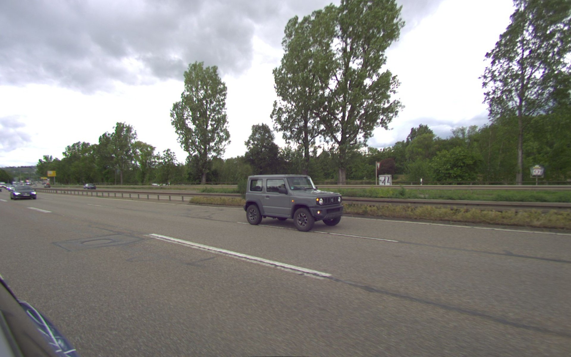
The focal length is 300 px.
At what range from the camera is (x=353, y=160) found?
37646 millimetres

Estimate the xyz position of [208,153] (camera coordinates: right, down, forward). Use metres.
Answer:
(-14.17, -4.64, 57.88)

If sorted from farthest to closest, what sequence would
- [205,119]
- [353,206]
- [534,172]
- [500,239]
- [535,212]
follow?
[205,119]
[534,172]
[353,206]
[535,212]
[500,239]

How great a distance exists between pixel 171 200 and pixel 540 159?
37763 mm

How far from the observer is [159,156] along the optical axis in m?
74.4

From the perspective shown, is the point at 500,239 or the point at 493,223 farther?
the point at 493,223

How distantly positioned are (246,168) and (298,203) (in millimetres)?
51438

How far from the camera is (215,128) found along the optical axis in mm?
59677

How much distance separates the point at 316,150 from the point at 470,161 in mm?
20210

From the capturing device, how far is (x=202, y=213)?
13378 millimetres

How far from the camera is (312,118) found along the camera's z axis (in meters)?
49.2

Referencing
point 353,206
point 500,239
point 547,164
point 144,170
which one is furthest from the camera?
point 144,170

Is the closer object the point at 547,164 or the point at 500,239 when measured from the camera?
the point at 500,239

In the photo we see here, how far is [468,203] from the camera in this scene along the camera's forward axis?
981 centimetres

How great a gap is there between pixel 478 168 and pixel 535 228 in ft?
94.2

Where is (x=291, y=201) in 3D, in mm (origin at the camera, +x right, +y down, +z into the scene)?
(354, 801, 10051)

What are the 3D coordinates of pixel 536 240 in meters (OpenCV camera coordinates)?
(5.58, 1.34, 6.50)

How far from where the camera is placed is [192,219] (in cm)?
1108

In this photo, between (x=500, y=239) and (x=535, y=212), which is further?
(x=535, y=212)

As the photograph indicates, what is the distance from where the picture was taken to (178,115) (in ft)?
180

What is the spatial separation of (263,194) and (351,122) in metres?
26.7

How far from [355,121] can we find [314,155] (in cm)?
913

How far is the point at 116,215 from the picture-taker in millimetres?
12857
